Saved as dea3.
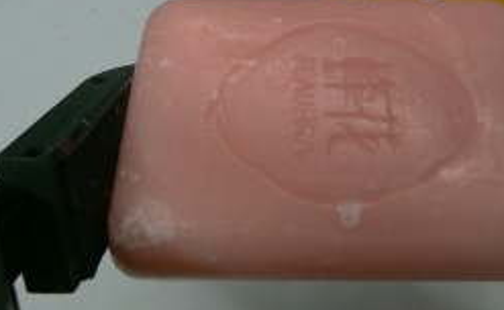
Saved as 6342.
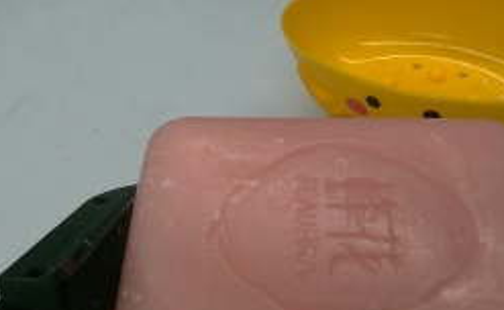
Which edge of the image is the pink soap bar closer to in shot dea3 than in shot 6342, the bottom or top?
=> top
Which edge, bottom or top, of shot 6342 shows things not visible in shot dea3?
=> top
